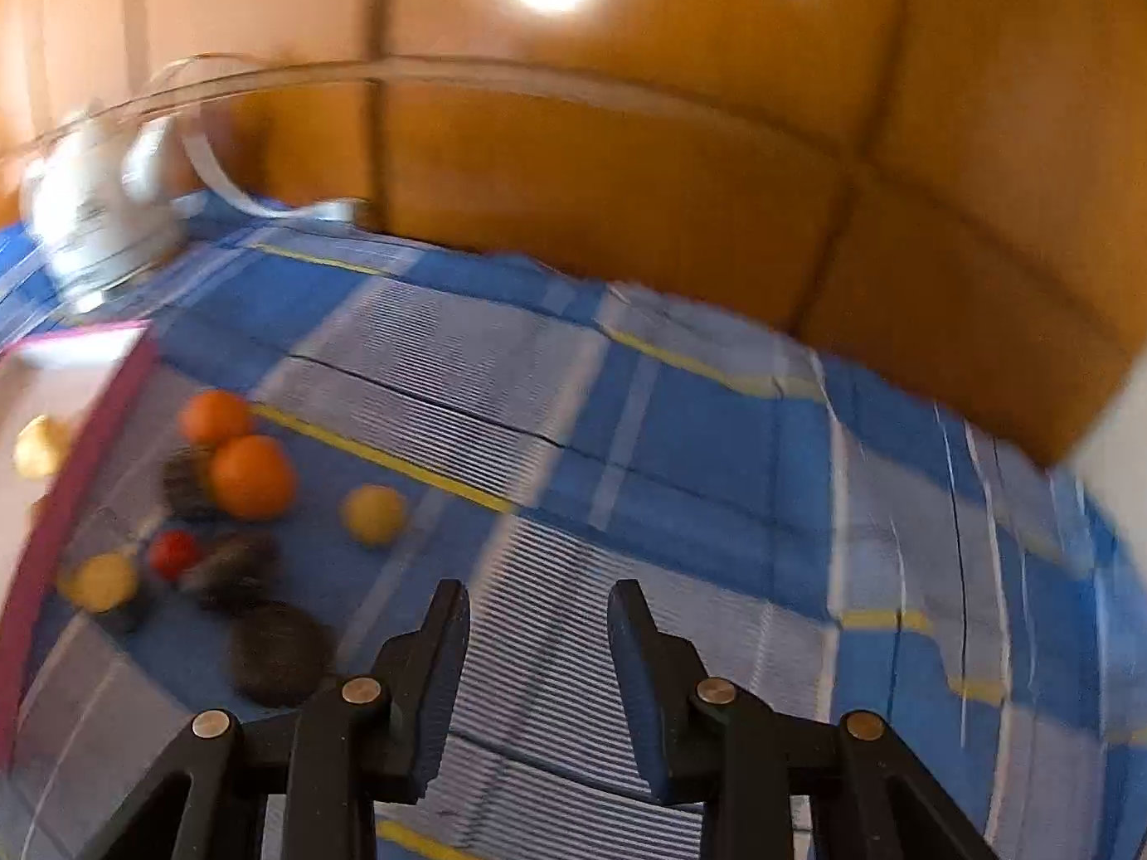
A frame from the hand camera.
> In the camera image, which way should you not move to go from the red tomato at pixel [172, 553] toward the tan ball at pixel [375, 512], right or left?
Left
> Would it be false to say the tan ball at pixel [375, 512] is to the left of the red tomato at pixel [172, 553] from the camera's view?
Yes
